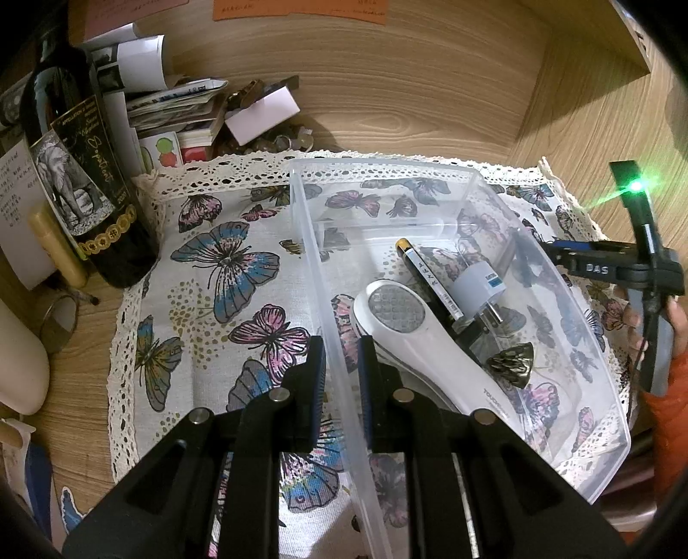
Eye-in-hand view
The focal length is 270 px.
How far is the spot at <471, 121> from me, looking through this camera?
0.350 metres.
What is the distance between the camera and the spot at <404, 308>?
0.148 metres.
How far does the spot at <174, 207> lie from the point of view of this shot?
0.213 metres.
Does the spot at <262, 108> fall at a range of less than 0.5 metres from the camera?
Yes.
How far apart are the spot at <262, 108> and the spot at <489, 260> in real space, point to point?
0.257 metres.
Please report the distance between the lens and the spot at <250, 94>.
0.193 metres.
